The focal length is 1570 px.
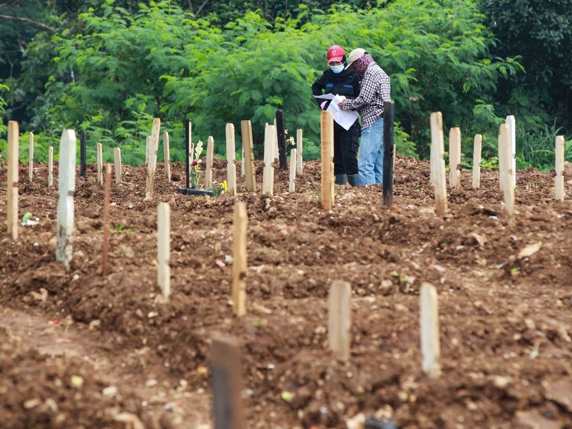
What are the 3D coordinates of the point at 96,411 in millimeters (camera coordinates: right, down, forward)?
(-730, 758, 6074)

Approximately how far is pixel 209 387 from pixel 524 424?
1861 mm

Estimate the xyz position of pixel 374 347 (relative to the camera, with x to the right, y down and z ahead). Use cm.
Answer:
(40, 60, 715)

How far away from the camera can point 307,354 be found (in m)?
7.16

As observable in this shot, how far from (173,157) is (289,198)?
12.0 metres

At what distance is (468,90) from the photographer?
28.5 m

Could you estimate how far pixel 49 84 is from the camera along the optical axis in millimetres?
38906

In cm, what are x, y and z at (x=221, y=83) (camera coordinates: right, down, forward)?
(-101, -205, 2476)

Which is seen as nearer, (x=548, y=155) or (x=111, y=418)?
(x=111, y=418)

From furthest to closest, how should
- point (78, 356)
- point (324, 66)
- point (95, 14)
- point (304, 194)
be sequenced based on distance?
point (95, 14)
point (324, 66)
point (304, 194)
point (78, 356)

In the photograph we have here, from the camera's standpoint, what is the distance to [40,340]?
8.53m

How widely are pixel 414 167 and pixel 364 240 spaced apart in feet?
34.4

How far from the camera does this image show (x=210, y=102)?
81.4ft

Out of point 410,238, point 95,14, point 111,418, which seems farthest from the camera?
point 95,14

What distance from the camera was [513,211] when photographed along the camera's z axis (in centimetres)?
1148

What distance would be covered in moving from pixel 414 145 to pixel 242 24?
373 centimetres

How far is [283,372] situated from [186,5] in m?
29.4

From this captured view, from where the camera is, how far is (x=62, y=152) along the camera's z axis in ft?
31.8

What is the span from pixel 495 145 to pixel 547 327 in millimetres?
20327

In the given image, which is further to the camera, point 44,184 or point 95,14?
point 95,14

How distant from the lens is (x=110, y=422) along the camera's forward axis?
19.8 ft

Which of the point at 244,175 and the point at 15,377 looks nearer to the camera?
the point at 15,377

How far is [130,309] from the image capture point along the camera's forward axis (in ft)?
28.0
